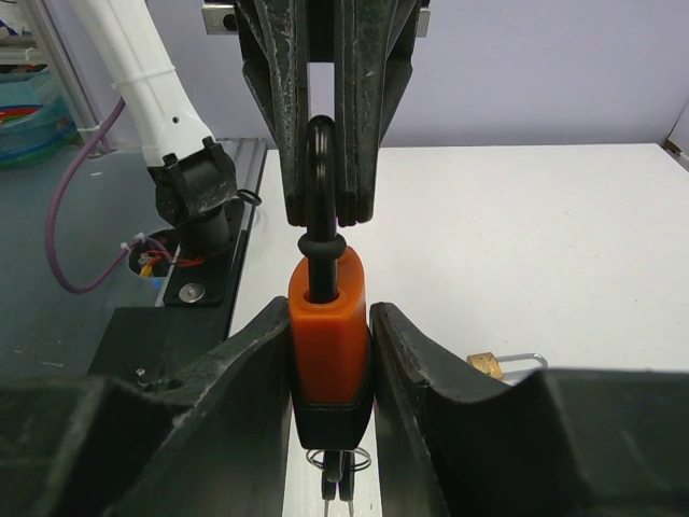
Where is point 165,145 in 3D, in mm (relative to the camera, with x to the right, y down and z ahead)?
(-179, -111, 427)

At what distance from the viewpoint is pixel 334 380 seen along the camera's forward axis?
3.62 inches

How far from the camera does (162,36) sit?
0.658 metres

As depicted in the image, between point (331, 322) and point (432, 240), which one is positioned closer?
point (331, 322)

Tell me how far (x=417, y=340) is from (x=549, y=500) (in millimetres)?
74

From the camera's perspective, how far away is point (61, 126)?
0.719m

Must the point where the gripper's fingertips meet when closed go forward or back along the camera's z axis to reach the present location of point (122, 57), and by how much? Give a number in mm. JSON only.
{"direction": "forward", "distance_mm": 237}

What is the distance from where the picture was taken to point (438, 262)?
1.776ft

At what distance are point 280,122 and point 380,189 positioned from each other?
571 millimetres

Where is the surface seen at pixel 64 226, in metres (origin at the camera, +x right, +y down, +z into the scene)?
(-0.399, -0.041, 0.601)

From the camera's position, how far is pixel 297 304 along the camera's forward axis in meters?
0.109

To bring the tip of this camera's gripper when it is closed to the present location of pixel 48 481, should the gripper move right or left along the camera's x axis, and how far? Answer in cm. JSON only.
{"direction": "left", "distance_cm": 1.7}

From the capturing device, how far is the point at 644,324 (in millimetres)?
464

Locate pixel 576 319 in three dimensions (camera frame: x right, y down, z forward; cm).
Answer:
(26.4, 7.2, 47.2)

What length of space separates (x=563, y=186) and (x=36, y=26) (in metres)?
0.820

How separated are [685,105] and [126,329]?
95.1cm

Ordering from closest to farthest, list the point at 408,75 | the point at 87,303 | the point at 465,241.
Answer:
1. the point at 408,75
2. the point at 87,303
3. the point at 465,241

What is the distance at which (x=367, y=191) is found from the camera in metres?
0.101

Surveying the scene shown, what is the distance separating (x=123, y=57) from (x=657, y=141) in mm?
888

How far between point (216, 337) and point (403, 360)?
0.408 metres

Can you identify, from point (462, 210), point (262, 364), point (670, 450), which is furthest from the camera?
point (462, 210)

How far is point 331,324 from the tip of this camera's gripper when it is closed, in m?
0.045

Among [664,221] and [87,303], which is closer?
[87,303]

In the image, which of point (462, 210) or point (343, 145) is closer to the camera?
point (343, 145)

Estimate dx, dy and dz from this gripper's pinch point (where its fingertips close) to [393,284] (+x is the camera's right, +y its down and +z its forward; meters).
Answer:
(0.065, 0.018, 0.366)

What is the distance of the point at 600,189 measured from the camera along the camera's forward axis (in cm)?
65.2

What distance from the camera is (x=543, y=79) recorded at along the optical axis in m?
0.706
